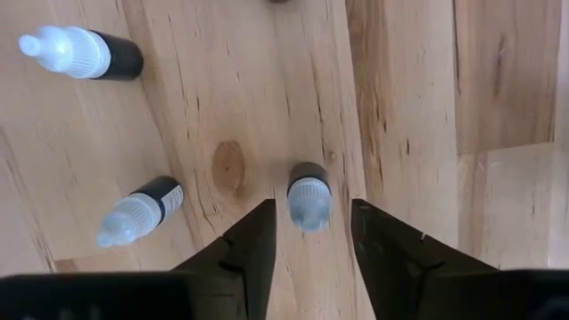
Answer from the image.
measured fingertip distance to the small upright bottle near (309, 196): 8 mm
